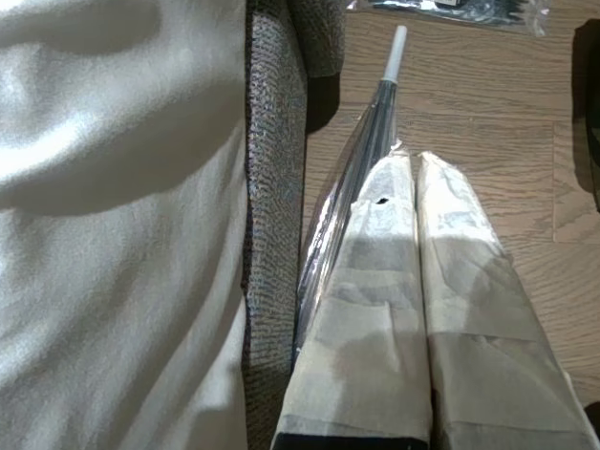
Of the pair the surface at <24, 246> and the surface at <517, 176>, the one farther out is the surface at <517, 176>.
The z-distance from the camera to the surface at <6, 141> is 13.2 cm.
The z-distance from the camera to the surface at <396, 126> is 68.1 cm.
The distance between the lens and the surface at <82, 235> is 15.9 cm.
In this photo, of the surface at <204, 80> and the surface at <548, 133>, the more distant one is the surface at <548, 133>.
